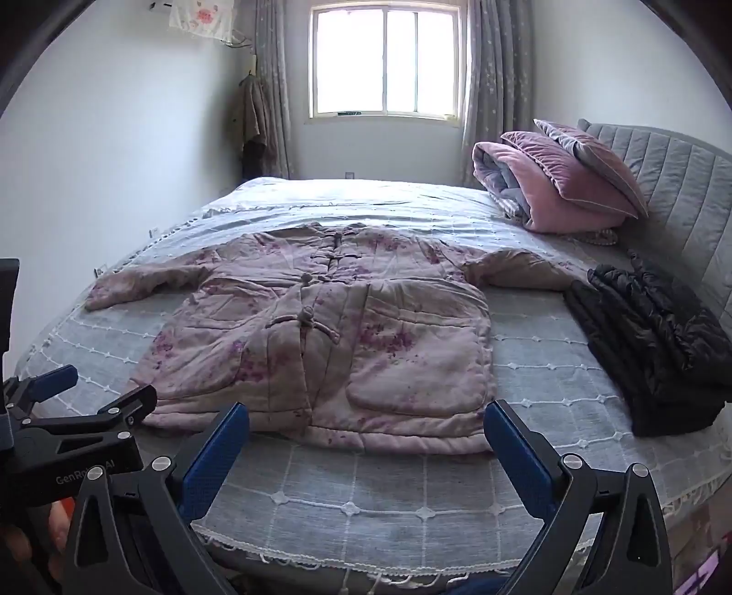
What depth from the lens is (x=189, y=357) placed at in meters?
0.32

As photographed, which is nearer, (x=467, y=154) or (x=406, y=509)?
(x=406, y=509)

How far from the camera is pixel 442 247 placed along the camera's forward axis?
0.57 meters

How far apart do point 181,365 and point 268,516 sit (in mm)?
217

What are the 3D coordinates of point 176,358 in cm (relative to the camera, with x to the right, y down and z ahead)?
(-25.7, 5.1, 31.6)

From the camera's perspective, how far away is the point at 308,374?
303mm

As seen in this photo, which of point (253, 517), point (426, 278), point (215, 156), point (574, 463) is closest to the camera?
point (574, 463)

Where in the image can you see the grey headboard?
(677, 183)

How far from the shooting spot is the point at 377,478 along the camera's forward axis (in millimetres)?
249

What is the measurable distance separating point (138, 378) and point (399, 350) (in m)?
0.37

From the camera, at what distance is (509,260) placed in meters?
0.53

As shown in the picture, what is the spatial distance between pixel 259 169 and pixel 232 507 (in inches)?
107.42

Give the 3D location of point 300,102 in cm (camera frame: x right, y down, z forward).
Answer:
(-64.9, -210.8, 209.1)

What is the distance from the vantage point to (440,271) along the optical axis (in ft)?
1.70

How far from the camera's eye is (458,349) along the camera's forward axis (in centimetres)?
36.6

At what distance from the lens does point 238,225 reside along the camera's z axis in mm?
892

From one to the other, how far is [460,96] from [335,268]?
8.549 ft

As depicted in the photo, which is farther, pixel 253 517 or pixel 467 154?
pixel 467 154

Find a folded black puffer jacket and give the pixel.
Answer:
(654, 334)
